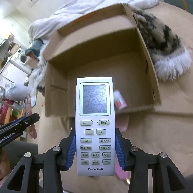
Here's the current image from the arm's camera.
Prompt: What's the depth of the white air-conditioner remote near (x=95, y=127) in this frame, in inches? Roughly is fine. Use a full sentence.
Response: Measured from the camera, the white air-conditioner remote near (x=95, y=127) is 4 in away.

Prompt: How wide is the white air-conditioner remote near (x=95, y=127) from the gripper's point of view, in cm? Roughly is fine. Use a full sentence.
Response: Edge to edge, the white air-conditioner remote near (x=95, y=127) spans 4 cm.

